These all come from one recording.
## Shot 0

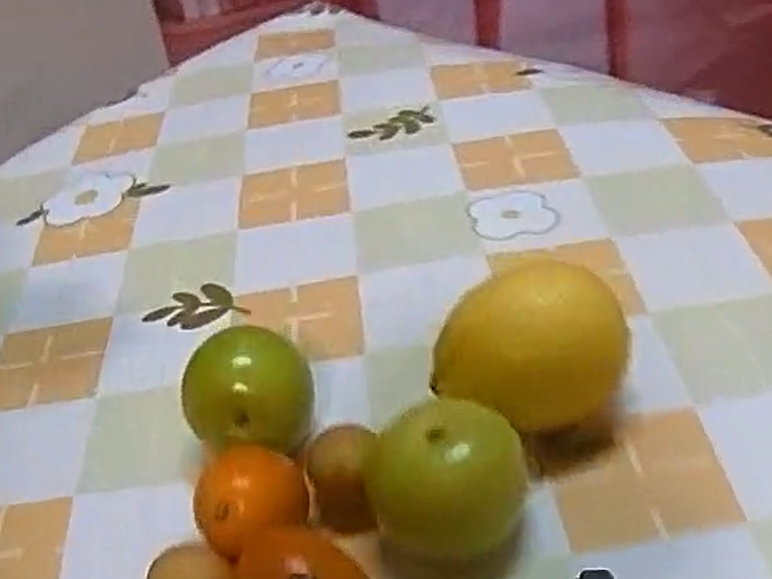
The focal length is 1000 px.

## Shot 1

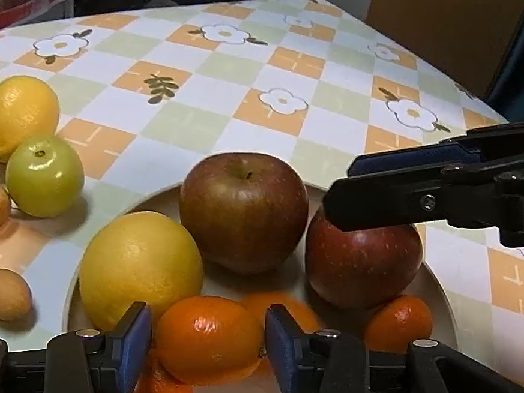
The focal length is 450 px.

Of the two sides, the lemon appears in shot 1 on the left.
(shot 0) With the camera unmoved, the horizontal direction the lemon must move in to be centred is left.
